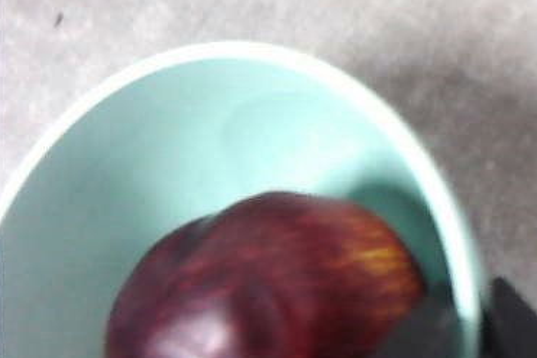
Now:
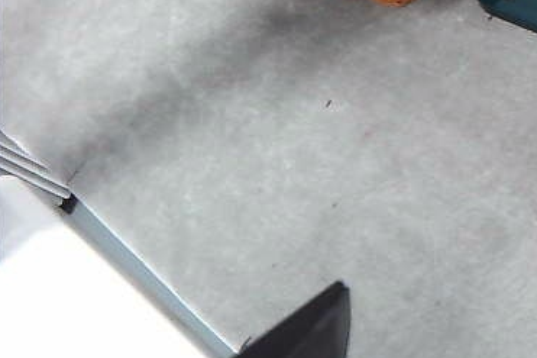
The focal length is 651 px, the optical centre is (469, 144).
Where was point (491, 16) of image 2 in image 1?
out of view
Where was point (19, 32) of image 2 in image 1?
out of view
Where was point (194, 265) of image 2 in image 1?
out of view
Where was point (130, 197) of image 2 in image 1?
out of view
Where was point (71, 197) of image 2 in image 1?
out of view
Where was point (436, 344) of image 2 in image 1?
out of view
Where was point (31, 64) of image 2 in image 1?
out of view
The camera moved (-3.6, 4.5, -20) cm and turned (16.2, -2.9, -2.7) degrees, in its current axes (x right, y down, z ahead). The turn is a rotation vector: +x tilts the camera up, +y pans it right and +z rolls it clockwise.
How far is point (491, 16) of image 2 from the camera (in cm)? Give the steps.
In image 1: out of view, so can't triangulate
Depth ≈ 42.5 cm
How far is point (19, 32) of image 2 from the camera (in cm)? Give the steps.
In image 1: out of view, so can't triangulate
Depth ≈ 61.0 cm
